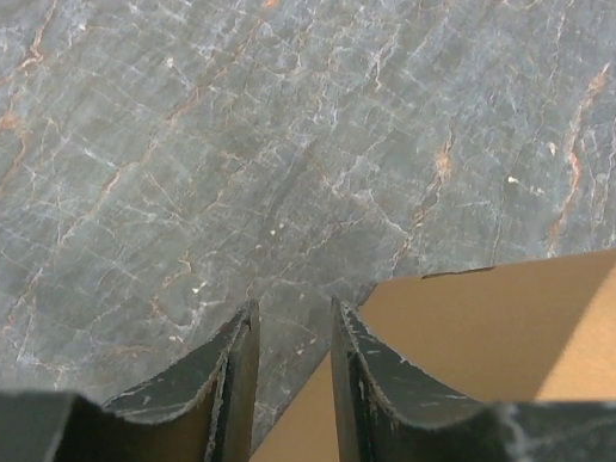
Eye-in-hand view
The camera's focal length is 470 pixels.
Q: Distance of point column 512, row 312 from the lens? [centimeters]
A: 15.8 centimeters
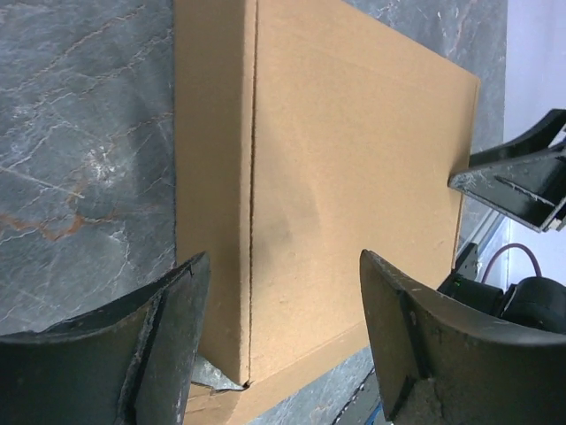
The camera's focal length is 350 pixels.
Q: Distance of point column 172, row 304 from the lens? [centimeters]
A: 10.1 centimeters
